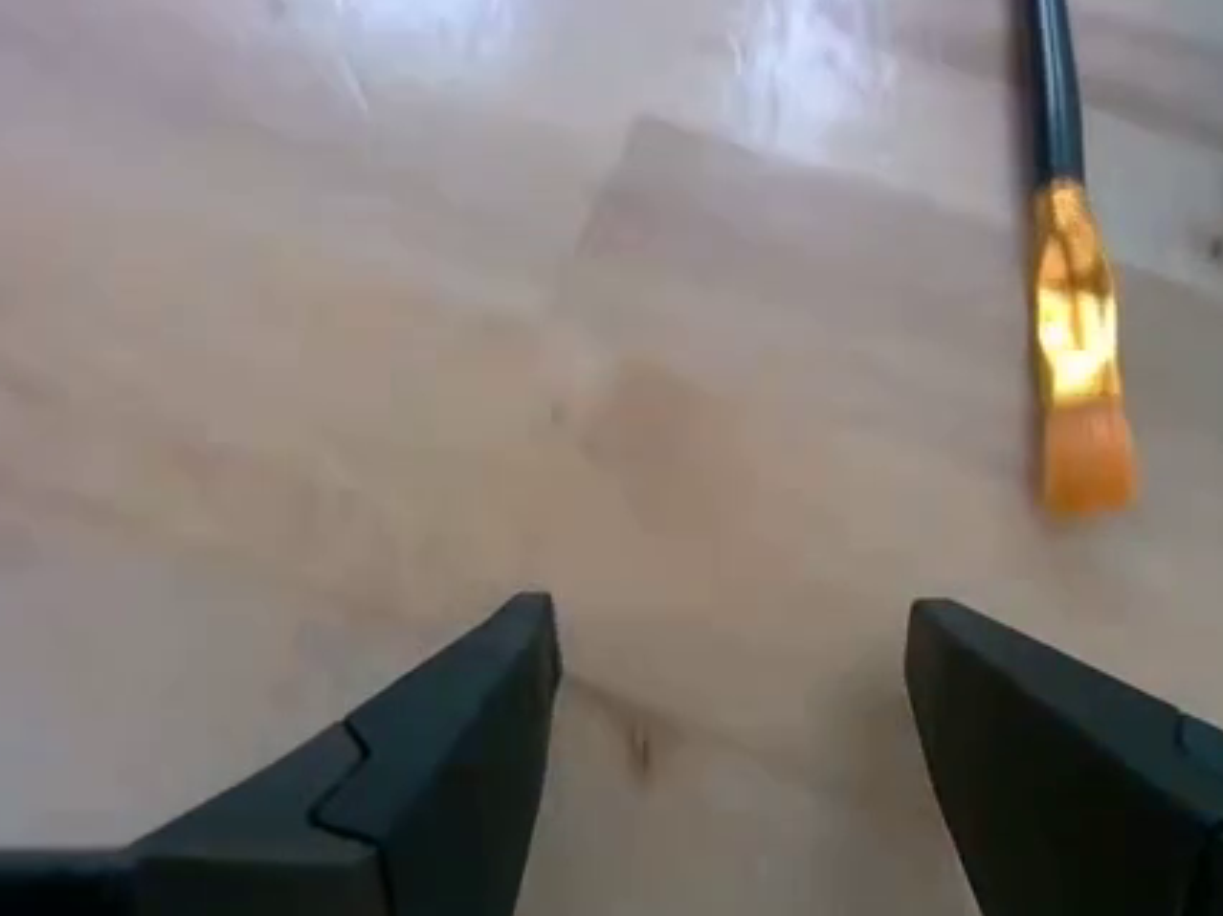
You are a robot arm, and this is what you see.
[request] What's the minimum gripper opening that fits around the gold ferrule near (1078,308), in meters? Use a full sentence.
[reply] In reality, the gold ferrule near (1078,308) is 0.010 meters wide.
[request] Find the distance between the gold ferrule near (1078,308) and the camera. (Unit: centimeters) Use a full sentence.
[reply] The distance between the lens and the gold ferrule near (1078,308) is 12.4 centimeters.
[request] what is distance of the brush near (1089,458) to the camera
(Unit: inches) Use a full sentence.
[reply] The distance between the lens and the brush near (1089,458) is 4.6 inches.
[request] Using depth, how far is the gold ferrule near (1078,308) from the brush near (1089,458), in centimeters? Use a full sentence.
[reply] From the gold ferrule near (1078,308) to the brush near (1089,458) it is 2.1 centimeters.
